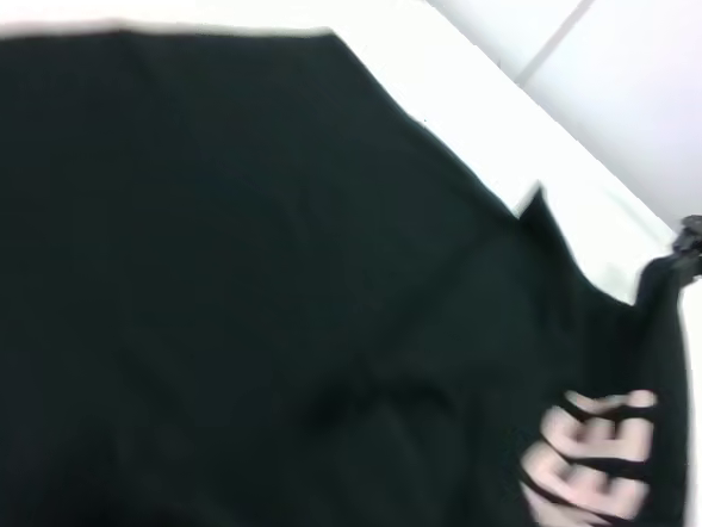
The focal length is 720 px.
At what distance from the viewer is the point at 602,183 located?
2.663 feet

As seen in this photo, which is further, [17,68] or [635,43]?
[635,43]

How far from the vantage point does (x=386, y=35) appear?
73.1cm

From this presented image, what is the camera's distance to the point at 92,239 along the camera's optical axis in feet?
1.13

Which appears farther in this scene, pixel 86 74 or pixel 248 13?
pixel 248 13

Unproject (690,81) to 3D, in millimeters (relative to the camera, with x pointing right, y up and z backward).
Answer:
(372, 200, -809)

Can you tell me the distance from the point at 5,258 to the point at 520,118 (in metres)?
0.61

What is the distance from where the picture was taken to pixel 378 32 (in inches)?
28.30

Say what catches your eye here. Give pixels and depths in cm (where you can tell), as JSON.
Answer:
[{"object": "shirt", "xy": [230, 279]}, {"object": "table", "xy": [539, 101], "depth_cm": 89.5}, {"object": "lettering", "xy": [589, 485]}]

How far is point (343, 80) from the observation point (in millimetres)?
599

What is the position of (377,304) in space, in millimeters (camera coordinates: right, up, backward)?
(15, -24, -427)

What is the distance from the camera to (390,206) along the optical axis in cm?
50.5

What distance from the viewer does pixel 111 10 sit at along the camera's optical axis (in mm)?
461

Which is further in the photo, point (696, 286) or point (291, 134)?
point (696, 286)

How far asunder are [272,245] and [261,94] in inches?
5.73

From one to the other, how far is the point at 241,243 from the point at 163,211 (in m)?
0.04

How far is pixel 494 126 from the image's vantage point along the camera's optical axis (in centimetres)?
73.0

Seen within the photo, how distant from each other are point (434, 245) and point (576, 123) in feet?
1.51
